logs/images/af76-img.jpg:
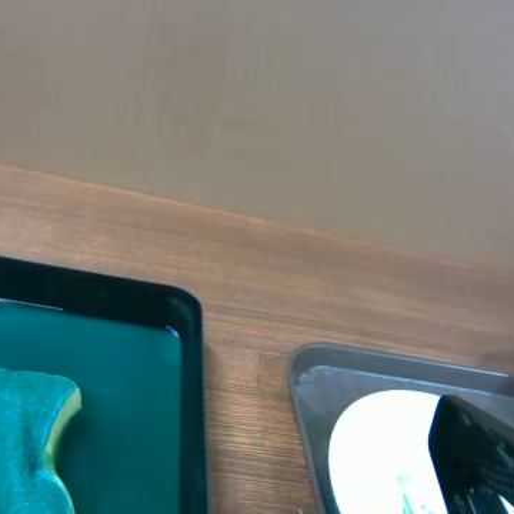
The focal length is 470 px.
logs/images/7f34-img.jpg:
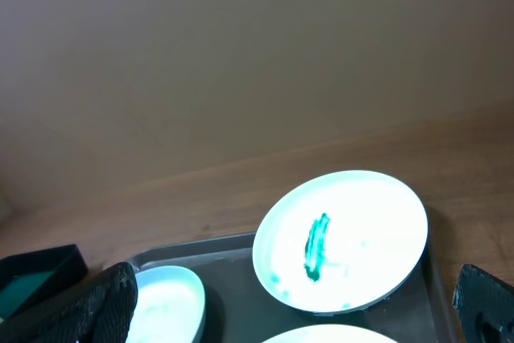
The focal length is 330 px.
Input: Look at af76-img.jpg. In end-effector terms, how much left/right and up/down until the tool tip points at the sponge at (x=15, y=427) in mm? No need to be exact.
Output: The in-plane displacement between the gripper axis and the sponge at (x=15, y=427) amounts to 95 mm to the left and 111 mm down.
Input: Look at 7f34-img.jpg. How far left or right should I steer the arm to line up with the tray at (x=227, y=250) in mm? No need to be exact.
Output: The lateral offset of the tray at (x=227, y=250) from the gripper fingertips is 90 mm to the left.
